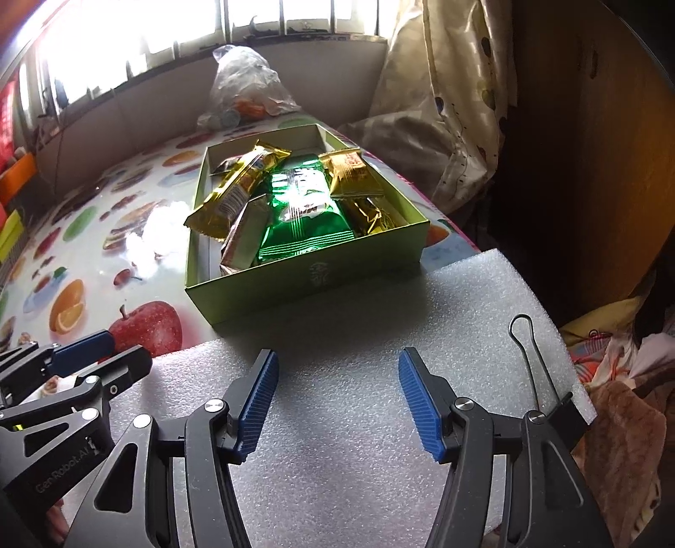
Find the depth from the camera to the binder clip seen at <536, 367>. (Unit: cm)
11.3 cm.

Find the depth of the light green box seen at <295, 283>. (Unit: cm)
14.6 cm.

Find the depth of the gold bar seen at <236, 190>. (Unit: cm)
16.7 cm.

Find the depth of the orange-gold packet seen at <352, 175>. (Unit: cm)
17.2 cm.

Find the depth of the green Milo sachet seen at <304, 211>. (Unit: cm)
15.9 cm.

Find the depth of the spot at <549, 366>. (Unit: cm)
11.2 cm.

